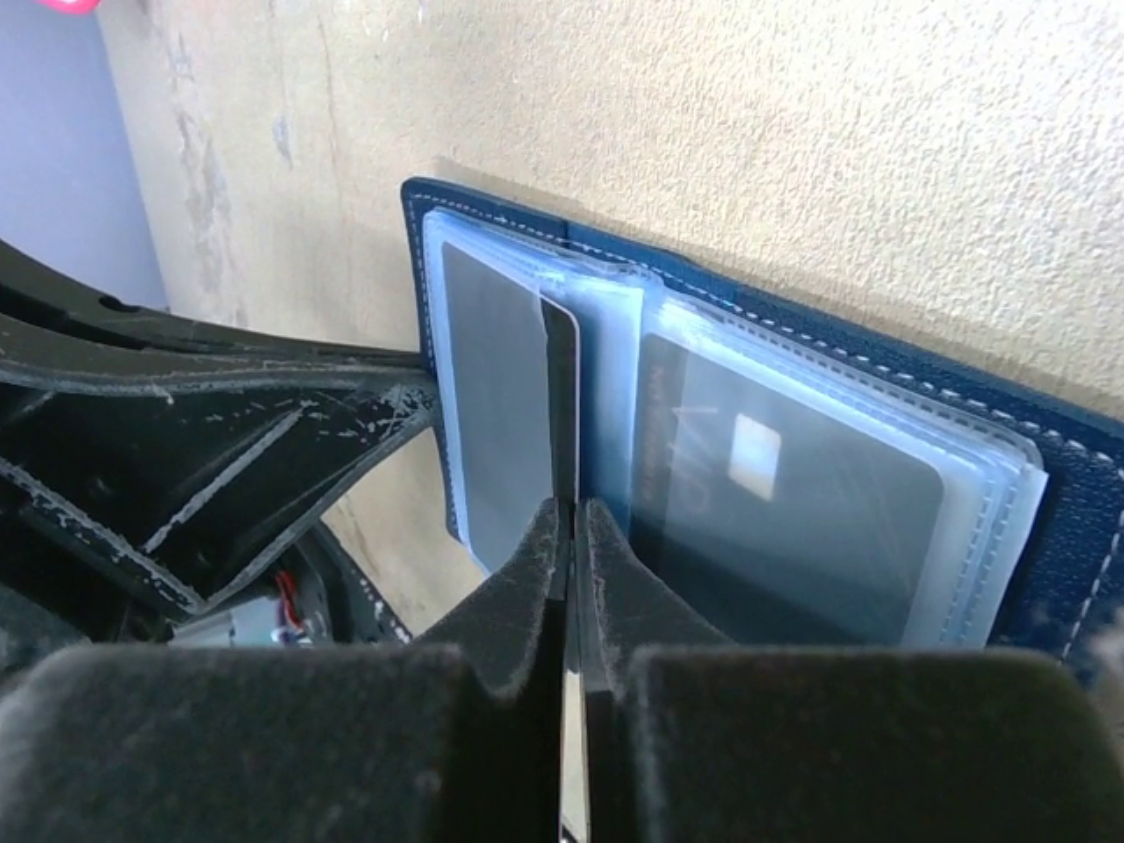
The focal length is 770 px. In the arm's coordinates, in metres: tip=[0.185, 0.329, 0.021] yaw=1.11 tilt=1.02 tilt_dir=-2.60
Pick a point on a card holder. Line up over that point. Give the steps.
Card holder: pixel (1117, 483)
Going straight down, the gripper lands at: (623, 493)
Gap right in the picture ≈ 0.082 m
Gap up in the picture ≈ 0.039 m
Picture right, in the arm's axes = (cos(yaw), sin(yaw)) = (cos(1.11), sin(1.11)) = (0.445, 0.896)
Picture up, in the arm's axes = (-sin(yaw), cos(yaw)) = (-0.896, 0.445)
Move = gap right × picture right + gap up × picture up = 0.082 × (0.445, 0.896) + 0.039 × (-0.896, 0.445) = (0.002, 0.091) m
New position = tip + move = (0.185, 0.329) + (0.002, 0.091) = (0.187, 0.420) m
Distance to move = √(0.002² + 0.091²) = 0.091 m
Lined up to begin with (within 0.02 m)? 0.091 ≥ 0.02, so no
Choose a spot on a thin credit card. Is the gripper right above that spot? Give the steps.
Thin credit card: pixel (787, 508)
Going straight down, the gripper lands at: (623, 493)
Gap right in the picture ≈ 0.046 m
Gap up in the picture ≈ 0.020 m
Picture right, in the arm's axes = (cos(yaw), sin(yaw)) = (cos(1.11), sin(1.11)) = (0.445, 0.896)
Picture up, in the arm's axes = (-sin(yaw), cos(yaw)) = (-0.896, 0.445)
Move = gap right × picture right + gap up × picture up = 0.046 × (0.445, 0.896) + 0.020 × (-0.896, 0.445) = (0.003, 0.050) m
New position = tip + move = (0.185, 0.329) + (0.003, 0.050) = (0.188, 0.379) m
Distance to move = √(0.003² + 0.050²) = 0.050 m
Lined up (within 0.02 m)? 0.050 ≥ 0.02, so no
